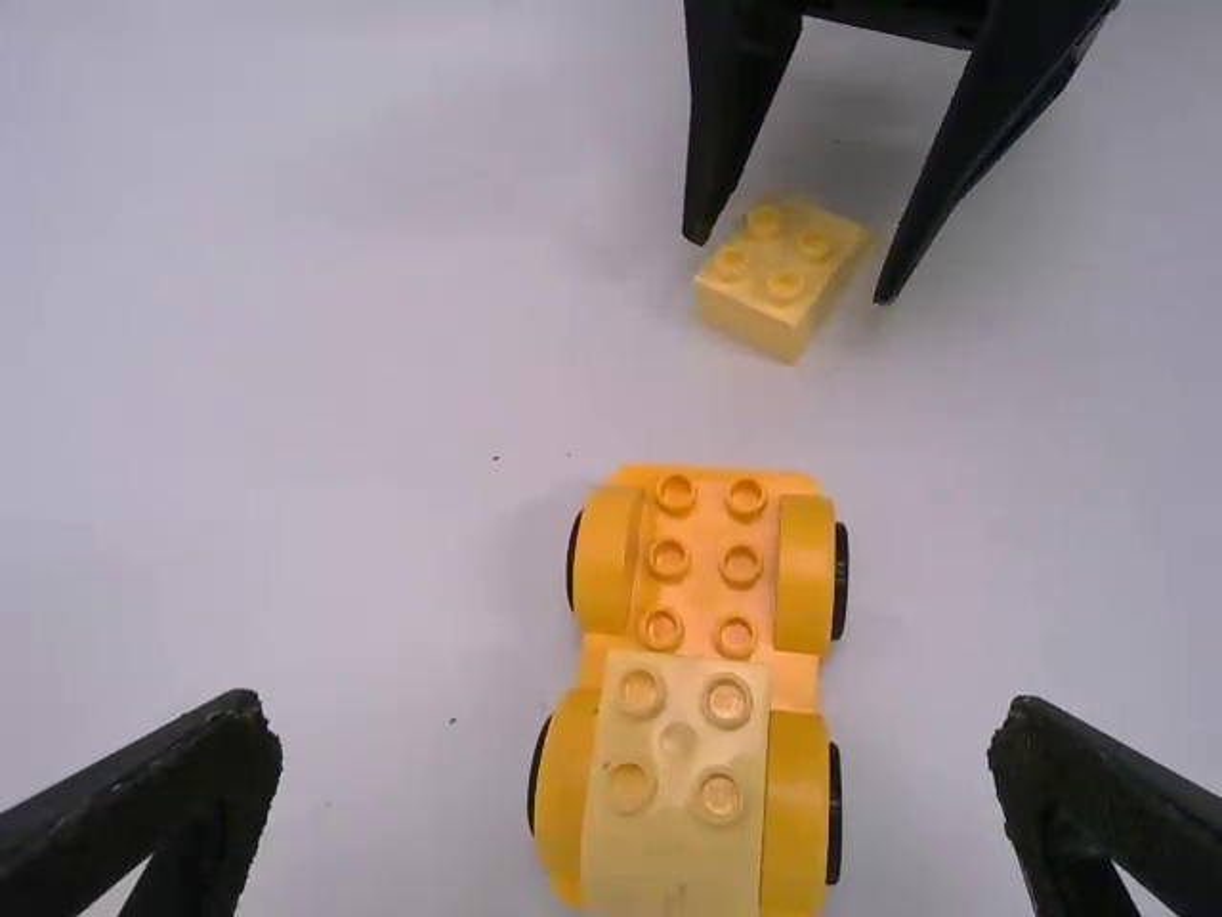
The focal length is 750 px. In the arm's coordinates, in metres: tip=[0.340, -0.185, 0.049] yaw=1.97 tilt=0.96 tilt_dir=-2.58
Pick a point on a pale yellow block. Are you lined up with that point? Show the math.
Pale yellow block: at (770, 285)
Going straight down, the gripper lands at: (685, 769)
Gap right in the image ≈ 0.024 m
Gap up in the image ≈ 0.117 m
Image right, in the arm's axes = (cos(yaw), sin(yaw)) = (cos(1.97), sin(1.97)) = (-0.389, 0.921)
Image up, in the arm's axes = (-sin(yaw), cos(yaw)) = (-0.921, -0.389)
Move = gap right × image right + gap up × image up = 0.024 × (-0.389, 0.921) + 0.117 × (-0.921, -0.389) = (-0.117, -0.023) m
New position = tip + move = (0.340, -0.185) + (-0.117, -0.023) = (0.223, -0.208) m
Distance to move = √((-0.117)² + (-0.023)²) = 0.119 m
Lined up (within 0.02 m)? 0.119 ≥ 0.02, so no
